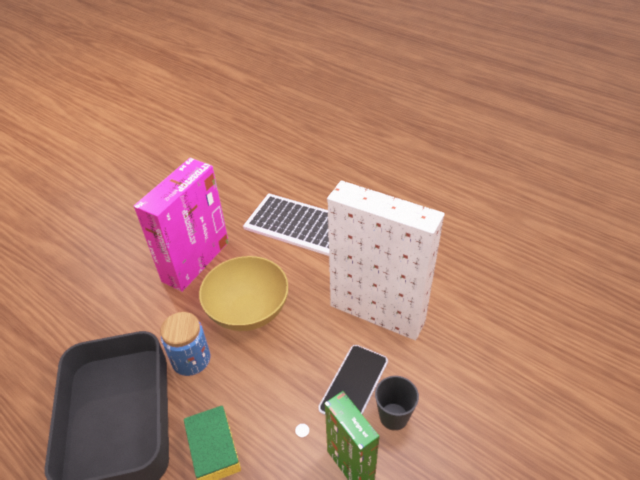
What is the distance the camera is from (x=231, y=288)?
47.78 inches

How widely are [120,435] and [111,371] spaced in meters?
0.141

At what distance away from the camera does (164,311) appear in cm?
119.4

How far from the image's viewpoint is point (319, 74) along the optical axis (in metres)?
1.879

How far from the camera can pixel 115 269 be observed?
1.284 metres

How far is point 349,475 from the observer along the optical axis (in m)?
0.909

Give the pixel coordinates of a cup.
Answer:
(396, 401)

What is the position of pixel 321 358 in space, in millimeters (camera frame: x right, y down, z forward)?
(3, 235, 1099)

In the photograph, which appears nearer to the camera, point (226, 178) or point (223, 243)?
point (223, 243)

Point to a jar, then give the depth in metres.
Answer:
(185, 343), 1.007 metres

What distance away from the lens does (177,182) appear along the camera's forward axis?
3.718ft

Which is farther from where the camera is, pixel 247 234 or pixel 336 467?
pixel 247 234

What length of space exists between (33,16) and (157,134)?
1.110 metres

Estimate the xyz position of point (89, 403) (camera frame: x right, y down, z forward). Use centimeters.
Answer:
(-43.4, 30.8, 104.3)

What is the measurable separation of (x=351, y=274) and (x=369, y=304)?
0.269 ft

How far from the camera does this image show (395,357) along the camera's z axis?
1.096 metres

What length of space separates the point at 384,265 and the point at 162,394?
0.467 meters

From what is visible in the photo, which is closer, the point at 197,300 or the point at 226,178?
the point at 197,300

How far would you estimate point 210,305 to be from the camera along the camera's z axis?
1162 millimetres
